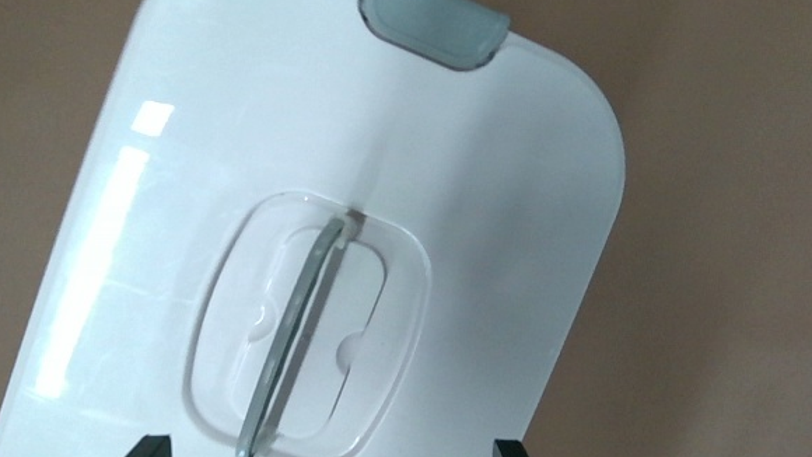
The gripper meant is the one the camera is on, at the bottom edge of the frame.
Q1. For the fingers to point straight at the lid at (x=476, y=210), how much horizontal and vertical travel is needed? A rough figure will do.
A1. 6 cm to the right, then 7 cm up

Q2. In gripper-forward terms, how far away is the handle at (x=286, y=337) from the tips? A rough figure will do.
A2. roughly 9 cm

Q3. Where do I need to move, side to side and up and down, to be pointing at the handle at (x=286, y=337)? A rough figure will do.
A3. 3 cm to the left, then 1 cm up

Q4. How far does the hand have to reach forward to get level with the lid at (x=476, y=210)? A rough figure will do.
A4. roughly 11 cm

